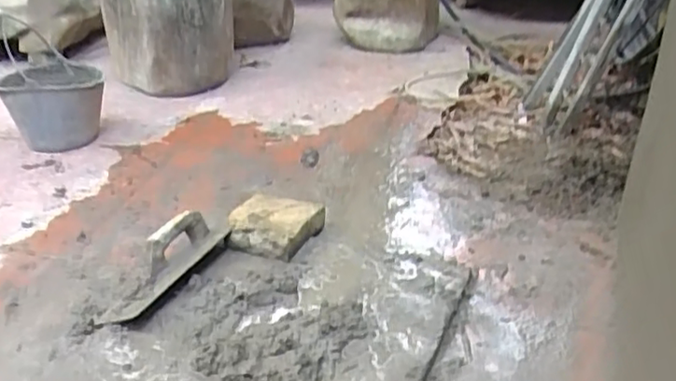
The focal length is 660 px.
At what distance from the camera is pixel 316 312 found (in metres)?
1.045

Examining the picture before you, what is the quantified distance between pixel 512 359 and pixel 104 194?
98.6 cm

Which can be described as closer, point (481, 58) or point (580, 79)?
point (580, 79)

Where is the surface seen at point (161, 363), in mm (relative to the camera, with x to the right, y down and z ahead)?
(-265, 259, 964)

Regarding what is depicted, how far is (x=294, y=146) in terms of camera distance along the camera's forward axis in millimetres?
1746

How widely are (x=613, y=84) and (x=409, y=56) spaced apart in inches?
25.26

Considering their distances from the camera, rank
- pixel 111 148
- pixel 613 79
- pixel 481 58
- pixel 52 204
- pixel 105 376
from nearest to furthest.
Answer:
pixel 105 376 < pixel 52 204 < pixel 111 148 < pixel 613 79 < pixel 481 58

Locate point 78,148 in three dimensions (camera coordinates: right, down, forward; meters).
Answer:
(-0.705, -0.117, 1.759)

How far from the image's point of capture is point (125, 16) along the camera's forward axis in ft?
7.264

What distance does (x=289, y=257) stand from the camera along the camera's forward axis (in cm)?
121.4

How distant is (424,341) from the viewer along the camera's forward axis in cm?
101.2

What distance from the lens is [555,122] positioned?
1.842 meters

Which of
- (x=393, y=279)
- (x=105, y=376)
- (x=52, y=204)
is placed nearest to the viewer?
(x=105, y=376)

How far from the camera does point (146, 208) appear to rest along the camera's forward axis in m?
1.444

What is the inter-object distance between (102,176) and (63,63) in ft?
1.929

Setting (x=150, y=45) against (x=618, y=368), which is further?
(x=150, y=45)

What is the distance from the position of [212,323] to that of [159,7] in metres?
1.300

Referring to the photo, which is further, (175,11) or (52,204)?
(175,11)

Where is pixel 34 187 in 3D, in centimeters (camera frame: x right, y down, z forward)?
(-75.5, -1.0, 159.1)

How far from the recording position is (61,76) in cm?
186.9

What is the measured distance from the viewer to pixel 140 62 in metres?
2.170

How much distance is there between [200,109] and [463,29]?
3.380 feet

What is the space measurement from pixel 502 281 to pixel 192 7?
131.0 centimetres
